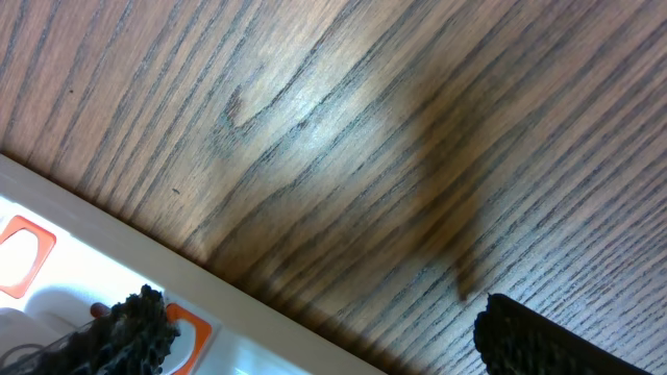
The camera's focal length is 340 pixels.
Depth to the orange-red switch @ (193,328), please. Give it in mm. Answer in JSON.
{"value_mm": 101}

what is distance of the socket @ (73,235) to the camera
Give it in mm. Answer in JSON.
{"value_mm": 103}

In the actual world, the socket @ (73,235) is how far from the spot at pixel (176,144) (mm)? Answer in JSON.
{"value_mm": 42}

How much distance separates the camera from the spot at pixel (594,179) (mm)? Answer in JSON.
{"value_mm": 95}

Is distance camera to the spot at pixel (191,267) smaller than 60 millimeters? Answer in JSON.
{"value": false}

camera to the spot at pixel (393,280) distance pls
Give it in mm. Answer in JSON.
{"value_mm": 112}

